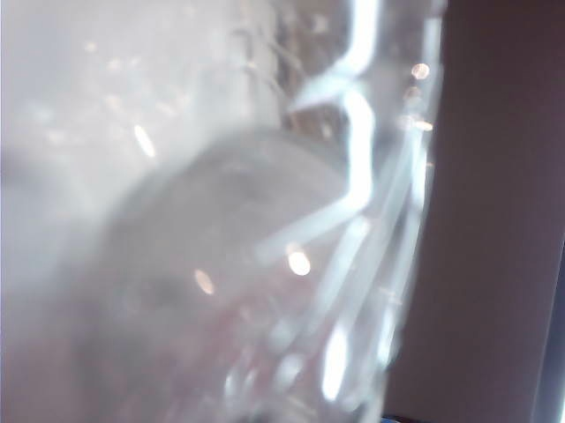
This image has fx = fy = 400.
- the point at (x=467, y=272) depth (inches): 20.5
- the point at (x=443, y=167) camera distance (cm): 50.9
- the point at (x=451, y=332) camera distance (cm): 53.5
